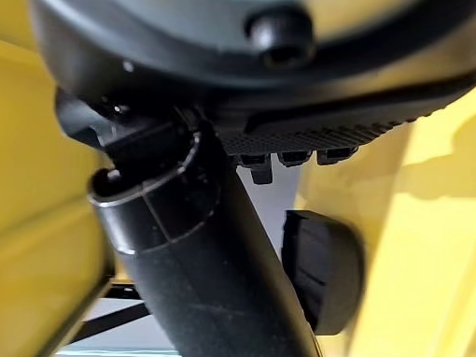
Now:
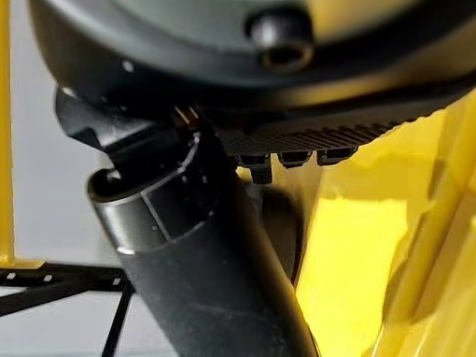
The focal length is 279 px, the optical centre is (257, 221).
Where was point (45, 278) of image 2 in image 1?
hidden
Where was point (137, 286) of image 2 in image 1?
on the gripper
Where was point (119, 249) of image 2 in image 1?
on the gripper
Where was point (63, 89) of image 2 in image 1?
on the gripper
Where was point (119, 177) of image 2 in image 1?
on the gripper
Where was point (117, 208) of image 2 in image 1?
on the gripper
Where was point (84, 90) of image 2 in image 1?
on the gripper
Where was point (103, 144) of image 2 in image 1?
on the gripper
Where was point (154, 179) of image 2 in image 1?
on the gripper
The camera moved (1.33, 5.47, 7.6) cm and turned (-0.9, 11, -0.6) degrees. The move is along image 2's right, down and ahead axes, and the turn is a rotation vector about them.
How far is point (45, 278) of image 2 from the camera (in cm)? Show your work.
Match in image 1: hidden, so can't triangulate
Depth by eye ≈ 55.5 cm
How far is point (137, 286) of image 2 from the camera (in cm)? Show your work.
Match in image 1: it moves with the camera, so can't triangulate
Depth by eye ≈ 5.3 cm
